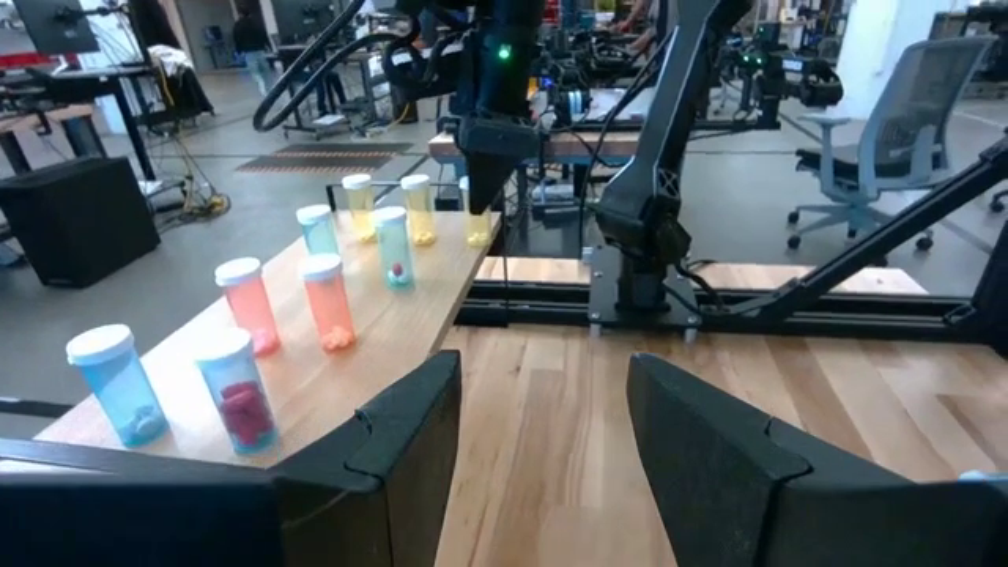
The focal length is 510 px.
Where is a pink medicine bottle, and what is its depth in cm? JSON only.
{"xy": [240, 273], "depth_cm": 30.9}
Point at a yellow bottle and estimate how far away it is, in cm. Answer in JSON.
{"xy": [415, 183], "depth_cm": 47.7}
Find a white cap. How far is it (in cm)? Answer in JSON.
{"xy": [103, 344], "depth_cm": 24.6}
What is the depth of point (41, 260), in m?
2.67
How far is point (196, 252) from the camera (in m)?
3.06
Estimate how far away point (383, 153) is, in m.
4.76
